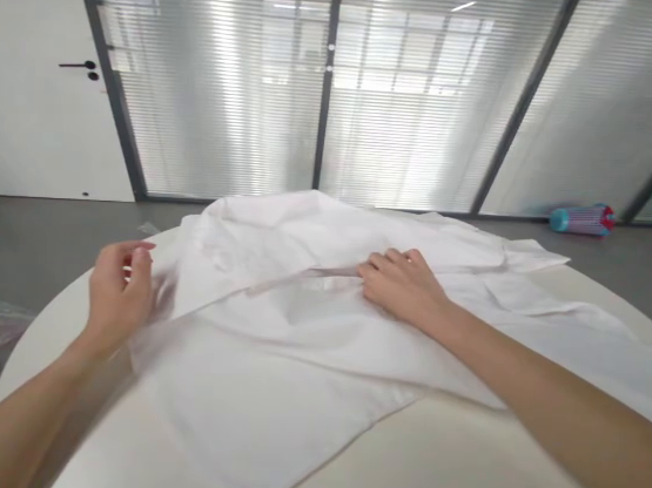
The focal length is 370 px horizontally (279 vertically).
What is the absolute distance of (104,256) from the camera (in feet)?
1.25

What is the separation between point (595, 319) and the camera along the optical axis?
19.85 inches

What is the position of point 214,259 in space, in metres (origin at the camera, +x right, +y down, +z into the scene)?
(-0.123, 0.022, 0.410)

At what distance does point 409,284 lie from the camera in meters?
0.42

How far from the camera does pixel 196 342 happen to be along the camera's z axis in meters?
0.41

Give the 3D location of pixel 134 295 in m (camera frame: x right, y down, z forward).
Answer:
(-0.189, 0.067, 0.367)

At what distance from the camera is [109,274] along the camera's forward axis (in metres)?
0.37

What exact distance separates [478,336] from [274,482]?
9.20 inches

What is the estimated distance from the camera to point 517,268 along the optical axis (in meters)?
0.61

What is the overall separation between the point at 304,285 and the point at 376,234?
0.444ft

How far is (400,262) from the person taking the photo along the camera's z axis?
17.37 inches

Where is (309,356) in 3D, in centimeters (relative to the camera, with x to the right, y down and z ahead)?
(-1.7, 15.8, 39.9)

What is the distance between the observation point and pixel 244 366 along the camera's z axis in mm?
393

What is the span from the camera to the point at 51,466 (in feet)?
0.95
